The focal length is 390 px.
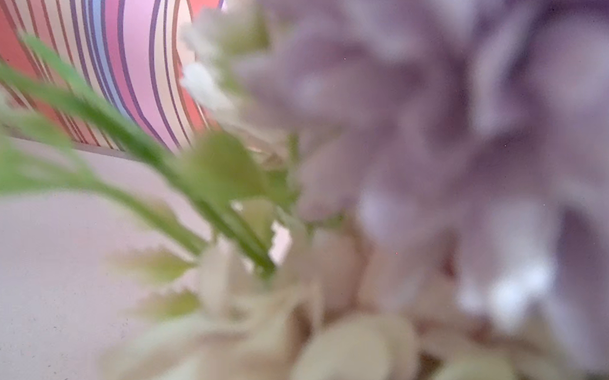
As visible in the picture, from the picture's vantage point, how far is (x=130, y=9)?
483 mm

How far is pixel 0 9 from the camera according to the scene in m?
0.451

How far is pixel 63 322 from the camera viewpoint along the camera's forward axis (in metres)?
0.346

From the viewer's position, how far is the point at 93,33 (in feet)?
1.591

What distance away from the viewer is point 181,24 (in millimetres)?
507

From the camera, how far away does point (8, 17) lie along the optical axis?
0.456 m

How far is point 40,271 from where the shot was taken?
0.371m

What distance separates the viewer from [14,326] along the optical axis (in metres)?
0.329
